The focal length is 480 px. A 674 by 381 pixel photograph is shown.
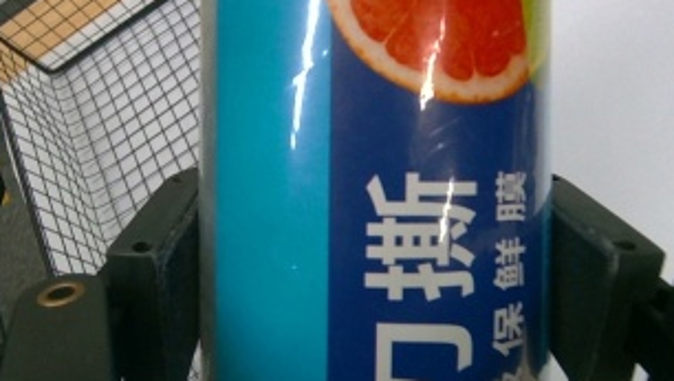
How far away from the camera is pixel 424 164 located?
0.063 m

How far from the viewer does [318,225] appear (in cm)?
6.3

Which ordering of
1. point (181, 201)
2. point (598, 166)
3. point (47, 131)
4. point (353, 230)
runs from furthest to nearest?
point (47, 131) → point (598, 166) → point (181, 201) → point (353, 230)

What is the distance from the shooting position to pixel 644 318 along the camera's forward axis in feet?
0.235

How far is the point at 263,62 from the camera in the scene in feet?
0.210

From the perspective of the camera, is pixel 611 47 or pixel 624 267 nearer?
pixel 624 267

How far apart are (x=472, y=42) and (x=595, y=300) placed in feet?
0.142

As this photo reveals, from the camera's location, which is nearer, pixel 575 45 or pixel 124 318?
pixel 124 318

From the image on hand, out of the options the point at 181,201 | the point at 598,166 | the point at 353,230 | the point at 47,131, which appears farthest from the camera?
the point at 47,131

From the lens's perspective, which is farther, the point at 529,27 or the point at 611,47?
the point at 611,47

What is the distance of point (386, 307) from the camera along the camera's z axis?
0.207ft

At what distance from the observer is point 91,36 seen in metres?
0.366

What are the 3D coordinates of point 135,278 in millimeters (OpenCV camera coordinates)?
(-30, 13, 69)

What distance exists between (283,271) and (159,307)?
0.83 inches

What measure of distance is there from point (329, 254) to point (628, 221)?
23.4cm

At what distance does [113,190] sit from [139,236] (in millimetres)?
272

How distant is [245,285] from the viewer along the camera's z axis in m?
0.066

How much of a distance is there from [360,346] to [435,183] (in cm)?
2.3

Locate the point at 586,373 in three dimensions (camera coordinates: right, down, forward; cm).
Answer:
(3.9, 2.8, 7.7)

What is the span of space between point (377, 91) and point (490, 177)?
0.019 metres

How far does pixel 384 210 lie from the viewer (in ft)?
0.205

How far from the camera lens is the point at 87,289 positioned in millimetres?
67

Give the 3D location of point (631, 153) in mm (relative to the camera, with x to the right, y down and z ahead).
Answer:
(153, -20, 256)
